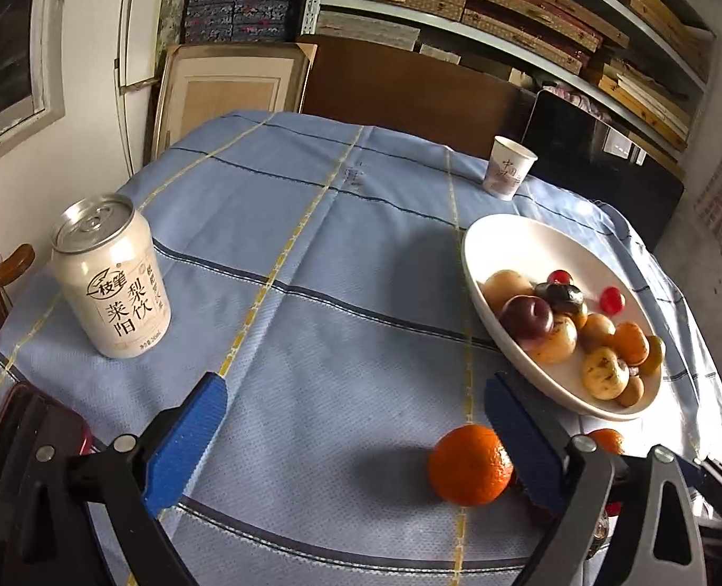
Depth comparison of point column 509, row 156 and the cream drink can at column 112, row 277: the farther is point column 509, row 156.
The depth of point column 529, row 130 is 39.6 in.
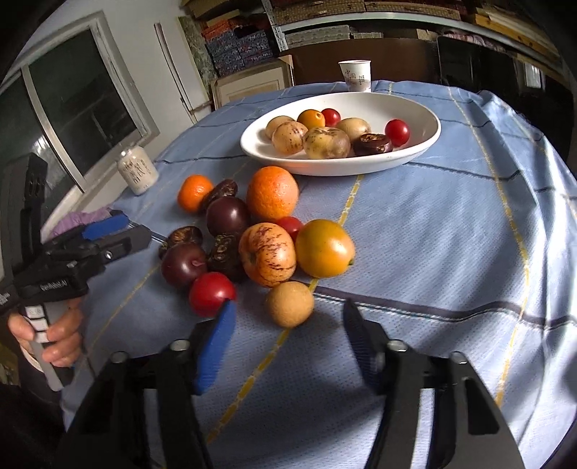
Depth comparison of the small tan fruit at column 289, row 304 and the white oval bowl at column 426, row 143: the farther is the white oval bowl.
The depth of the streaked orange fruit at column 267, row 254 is 5.0 in.
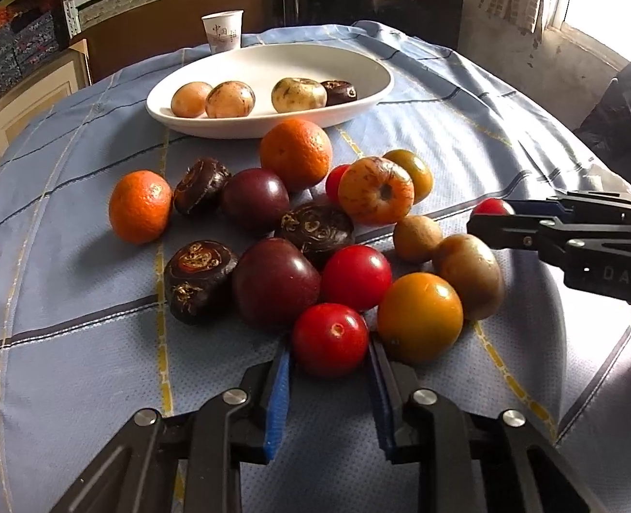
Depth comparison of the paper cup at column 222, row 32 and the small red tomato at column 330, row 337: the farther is the paper cup.
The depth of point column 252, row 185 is 6.2 in.
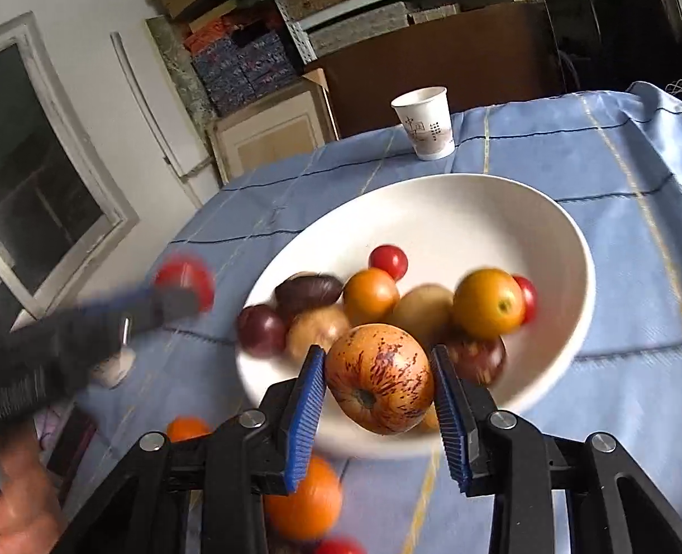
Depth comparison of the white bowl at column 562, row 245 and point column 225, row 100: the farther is point column 225, row 100.
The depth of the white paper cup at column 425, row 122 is 15.1 in.
